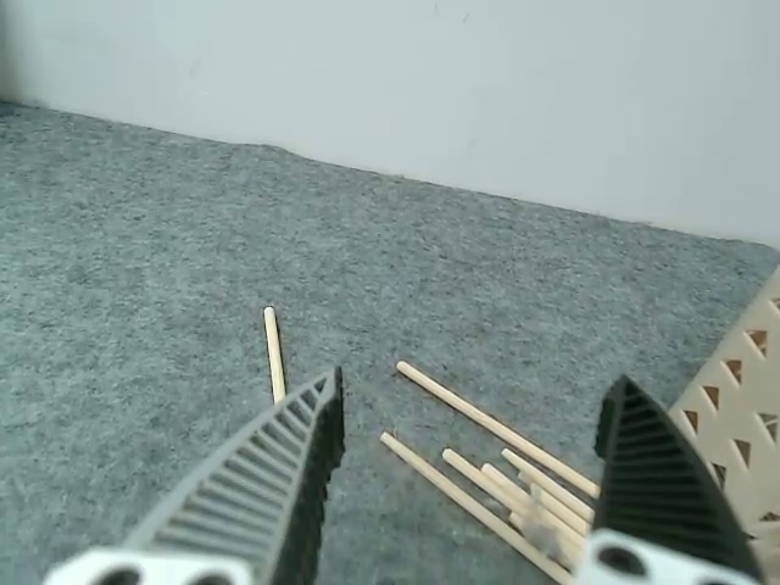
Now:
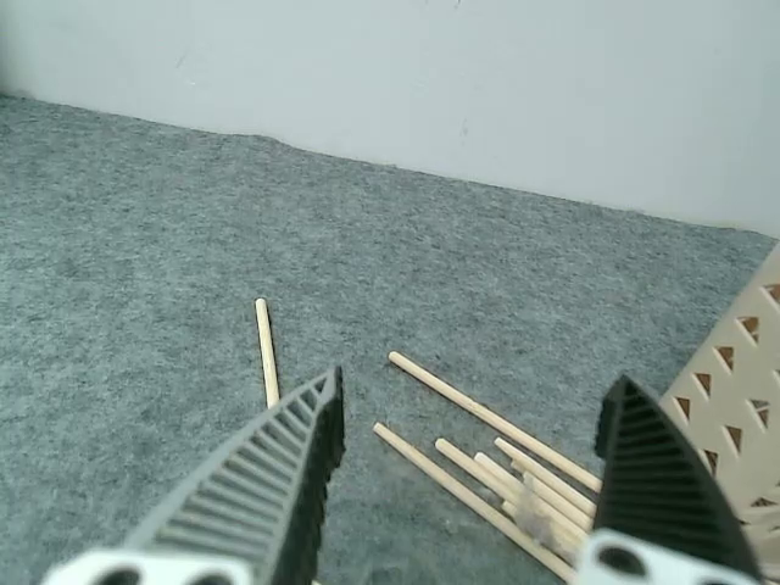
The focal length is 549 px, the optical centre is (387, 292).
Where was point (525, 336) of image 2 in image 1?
[532, 347]
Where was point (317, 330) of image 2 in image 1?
[325, 339]
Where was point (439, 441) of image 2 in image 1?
[446, 452]
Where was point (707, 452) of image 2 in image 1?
[715, 465]
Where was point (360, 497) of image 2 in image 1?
[366, 507]
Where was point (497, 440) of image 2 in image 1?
[505, 451]
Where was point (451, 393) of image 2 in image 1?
[459, 403]
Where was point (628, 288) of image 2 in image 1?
[635, 299]
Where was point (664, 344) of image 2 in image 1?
[672, 356]
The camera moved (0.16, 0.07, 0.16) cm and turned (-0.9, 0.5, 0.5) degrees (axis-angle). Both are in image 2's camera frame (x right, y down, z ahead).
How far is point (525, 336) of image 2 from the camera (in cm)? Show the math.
Match in image 1: (532, 347)
Lens distortion: small
With the camera's turn undone = (532, 347) rotated by (0.9, -0.5, -0.5) degrees = (527, 337)
Disparity in x = 527 - 525 = 2 px, too small to triangulate
Estimated depth ≈ 32.3 cm
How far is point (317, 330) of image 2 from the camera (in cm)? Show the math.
Match in image 1: (325, 339)
Lens distortion: small
With the camera's turn undone = (325, 339) rotated by (0.9, -0.5, -0.5) degrees = (321, 331)
Disparity in x = 321 - 317 = 4 px, too small to triangulate
Estimated depth ≈ 29.5 cm
